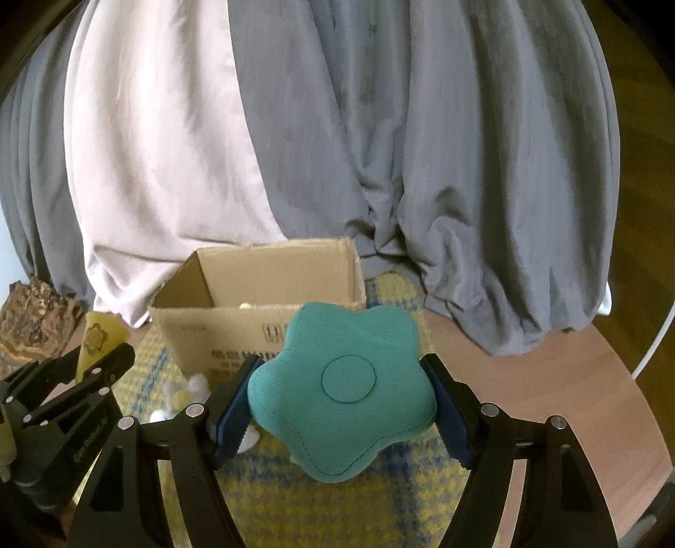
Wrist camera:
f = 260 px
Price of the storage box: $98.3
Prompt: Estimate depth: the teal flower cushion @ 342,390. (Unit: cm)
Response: 9.2 cm

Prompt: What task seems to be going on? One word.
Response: Grasping

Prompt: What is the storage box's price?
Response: The storage box costs $98.3.

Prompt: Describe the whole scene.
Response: A black gripper holds a teal, flower-shaped fabric item above a table with a yellow-and-blue checked cloth. An open cardboard box sits behind it, with grey and pale pink curtains in the background. Another dark gripper at the left holds a small yellow item.

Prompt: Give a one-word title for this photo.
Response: Gripper

